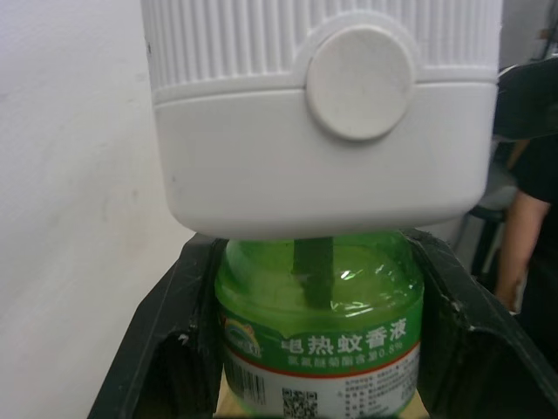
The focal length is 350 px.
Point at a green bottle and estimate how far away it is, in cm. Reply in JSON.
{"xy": [320, 314], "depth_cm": 5.7}
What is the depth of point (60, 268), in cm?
19.4
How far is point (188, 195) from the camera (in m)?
0.055
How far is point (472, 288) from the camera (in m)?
0.063
